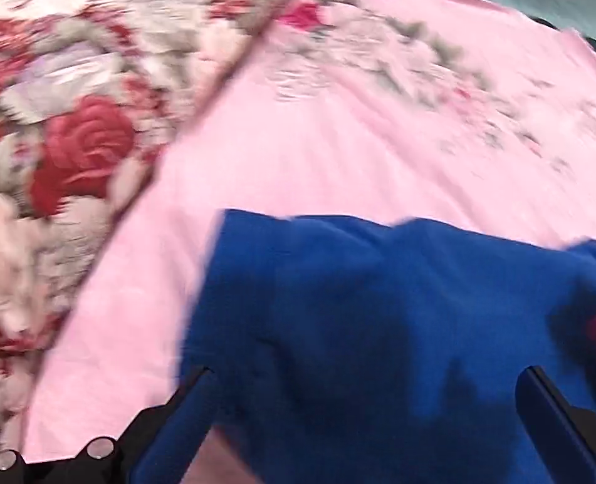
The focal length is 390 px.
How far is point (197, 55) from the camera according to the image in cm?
25.1

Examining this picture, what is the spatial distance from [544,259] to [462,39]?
0.294m

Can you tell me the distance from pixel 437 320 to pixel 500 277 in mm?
54

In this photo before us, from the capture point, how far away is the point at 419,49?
354mm

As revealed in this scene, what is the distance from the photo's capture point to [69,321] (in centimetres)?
19.2

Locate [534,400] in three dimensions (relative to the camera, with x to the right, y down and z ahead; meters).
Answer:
(0.065, 0.045, 0.087)

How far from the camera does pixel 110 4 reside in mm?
199

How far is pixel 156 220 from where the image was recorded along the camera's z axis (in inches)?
9.11

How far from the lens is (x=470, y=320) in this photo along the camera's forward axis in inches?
6.91

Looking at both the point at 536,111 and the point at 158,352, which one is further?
the point at 536,111

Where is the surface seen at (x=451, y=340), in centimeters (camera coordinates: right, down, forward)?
(7.2, 4.6, 16.7)

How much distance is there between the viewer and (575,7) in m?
0.390

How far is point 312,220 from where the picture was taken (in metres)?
0.190

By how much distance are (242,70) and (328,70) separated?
3.12 inches

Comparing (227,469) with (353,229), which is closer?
(227,469)

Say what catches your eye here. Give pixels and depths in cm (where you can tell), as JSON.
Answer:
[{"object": "floral pillow", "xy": [20, 114]}, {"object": "pink bed sheet", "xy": [428, 146], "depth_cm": 28.5}]

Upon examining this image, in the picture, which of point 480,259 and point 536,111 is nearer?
point 480,259

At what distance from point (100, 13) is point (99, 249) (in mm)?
151
